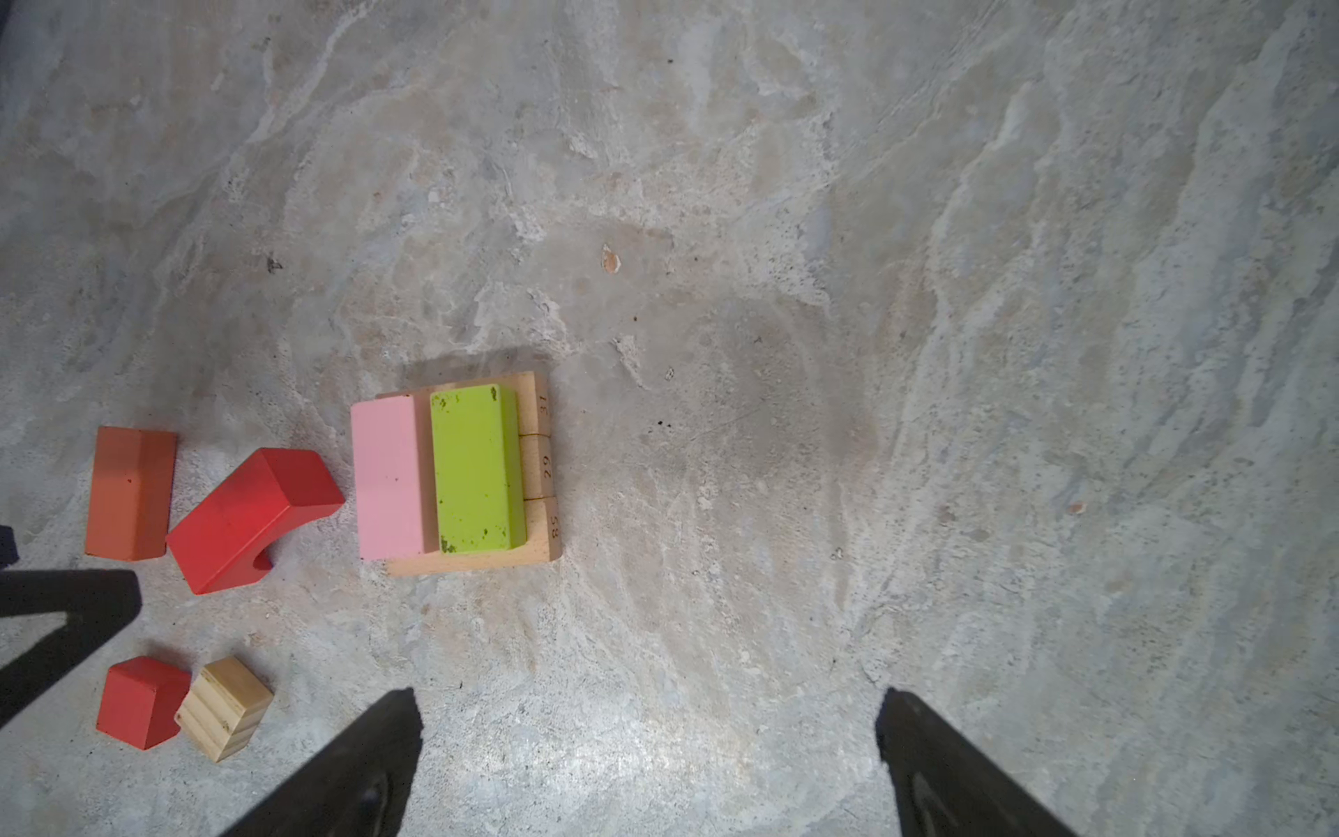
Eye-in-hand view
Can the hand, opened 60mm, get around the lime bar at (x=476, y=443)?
yes
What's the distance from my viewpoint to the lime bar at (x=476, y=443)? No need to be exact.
It's about 183mm away.
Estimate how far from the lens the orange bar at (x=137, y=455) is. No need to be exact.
It's 228mm away.
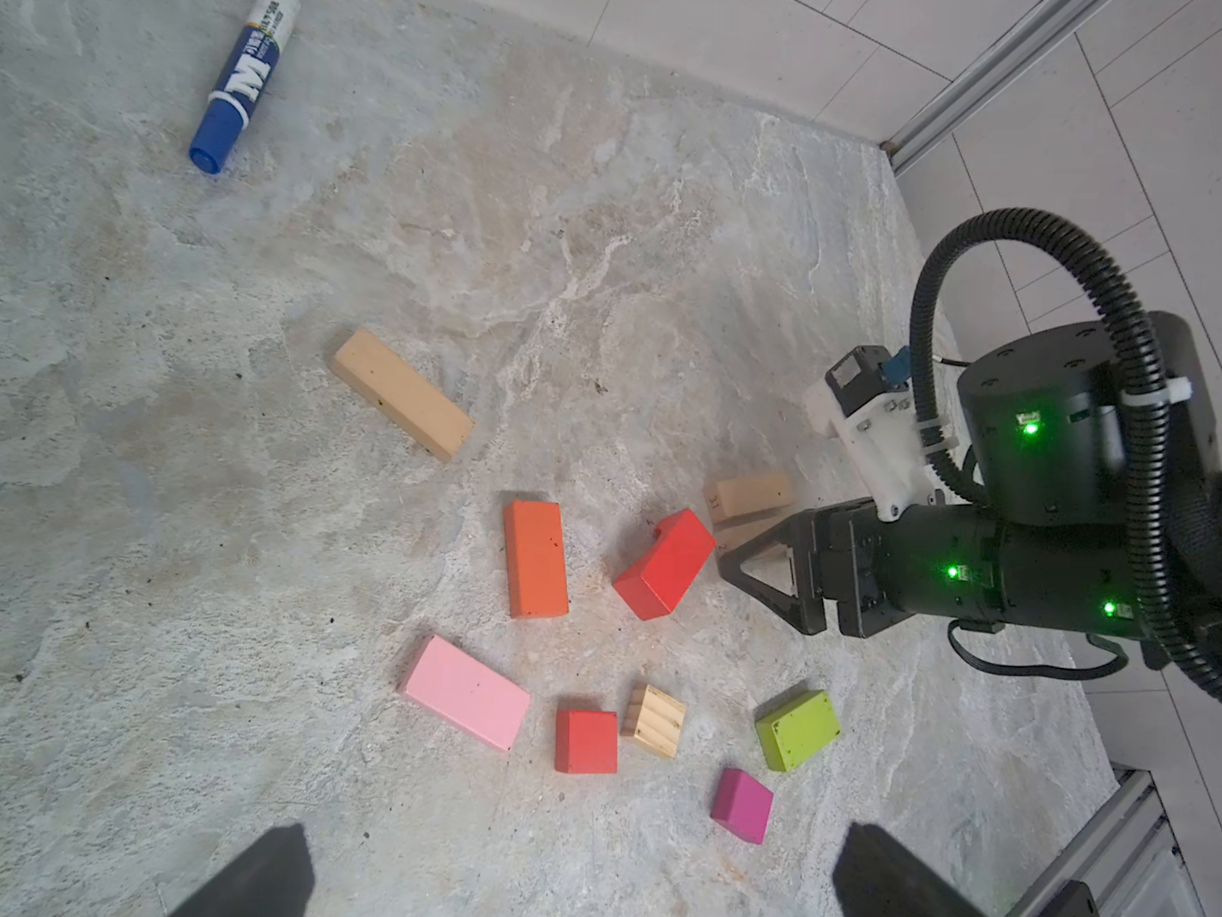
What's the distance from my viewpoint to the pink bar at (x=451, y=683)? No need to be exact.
It's about 279mm away.
